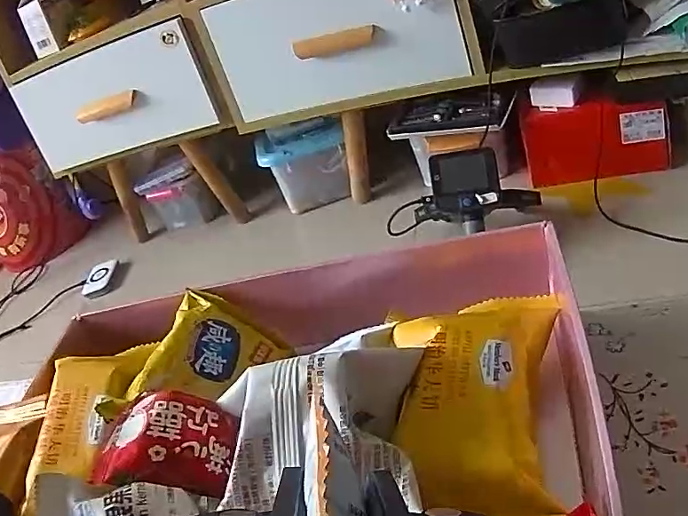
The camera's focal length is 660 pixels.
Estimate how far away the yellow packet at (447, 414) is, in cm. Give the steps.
Actual size ≈ 4.5 cm
Edges: (400, 416), (534, 412)
Apparent size = √((534 - 400)² + (416 - 412)²) = 134 px
Depth = focal length × actual size / apparent size = 660 × 4.5 / 134 = 22.2 cm
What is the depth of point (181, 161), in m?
1.120
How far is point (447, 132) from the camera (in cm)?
91.8
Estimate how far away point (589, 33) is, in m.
0.786
